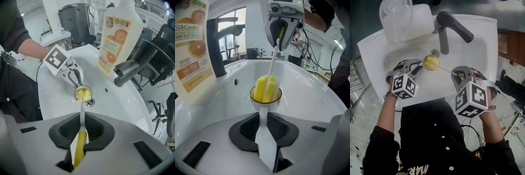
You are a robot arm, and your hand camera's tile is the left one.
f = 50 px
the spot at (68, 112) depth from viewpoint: 7.0 inches
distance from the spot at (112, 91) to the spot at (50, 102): 10.0 inches
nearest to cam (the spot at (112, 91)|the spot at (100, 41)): the spot at (112, 91)
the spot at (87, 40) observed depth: 40.3 inches
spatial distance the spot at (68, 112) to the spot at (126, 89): 9.8 inches
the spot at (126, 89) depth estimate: 7.3 inches
